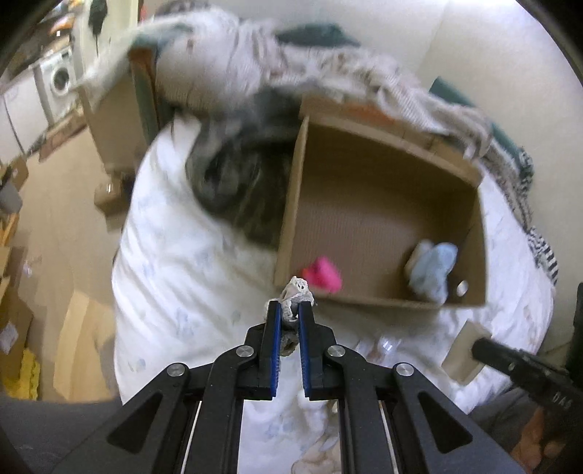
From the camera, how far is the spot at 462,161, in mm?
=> ~286 mm
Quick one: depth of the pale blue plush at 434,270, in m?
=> ~0.243 m
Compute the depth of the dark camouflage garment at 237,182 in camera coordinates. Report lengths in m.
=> ~0.277 m
